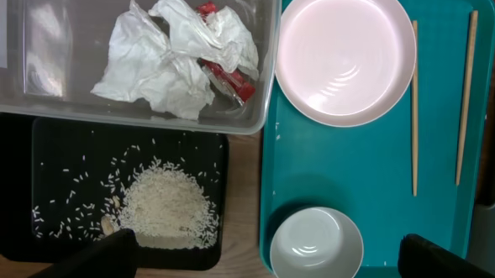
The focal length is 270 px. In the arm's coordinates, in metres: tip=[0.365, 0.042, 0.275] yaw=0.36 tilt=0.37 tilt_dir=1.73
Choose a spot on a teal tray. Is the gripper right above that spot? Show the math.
Teal tray: pixel (339, 168)
Spot straight below the gripper: (253, 153)
Gap right in the picture ~ 0.119 m
Gap up in the picture ~ -0.021 m
Picture right, in the arm's axes = (cos(yaw), sin(yaw)) = (cos(0.36), sin(0.36)) = (0.936, 0.352)
Picture up, in the arm's axes = (-sin(yaw), cos(yaw)) = (-0.352, 0.936)
Move = gap right * picture right + gap up * picture up = 0.119 * (0.936, 0.352) + (-0.021) * (-0.352, 0.936) = (0.119, 0.022) m
New position = tip + move = (0.365, 0.042) + (0.119, 0.022) = (0.484, 0.064) m
Distance to move = sqrt(0.119**2 + 0.022**2) = 0.121 m
Lined up (within 0.02 m)? 0.121 >= 0.02, so no
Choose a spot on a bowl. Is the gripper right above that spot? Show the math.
Bowl: pixel (316, 244)
Spot straight below the gripper: (253, 153)
Gap right in the picture ~ 0.090 m
Gap up in the picture ~ -0.132 m
Picture right, in the arm's axes = (cos(yaw), sin(yaw)) = (cos(0.36), sin(0.36)) = (0.936, 0.352)
Picture up, in the arm's axes = (-sin(yaw), cos(yaw)) = (-0.352, 0.936)
Move = gap right * picture right + gap up * picture up = 0.090 * (0.936, 0.352) + (-0.132) * (-0.352, 0.936) = (0.131, -0.092) m
New position = tip + move = (0.365, 0.042) + (0.131, -0.092) = (0.496, -0.050) m
Distance to move = sqrt(0.131**2 + (-0.092)**2) = 0.160 m
Lined up (within 0.02 m)? 0.160 >= 0.02, so no
